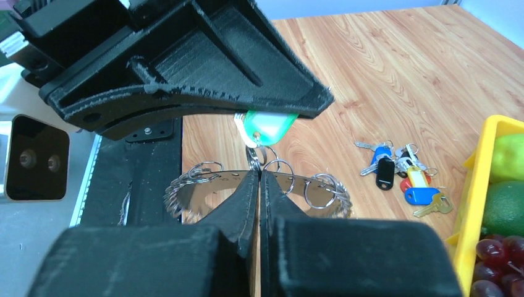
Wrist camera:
- the green tag at column 266, row 125 forward distance from tips along the tool axis: 1 cm
- gripper lateral delta to the green tag at column 266, row 125: right 1 cm
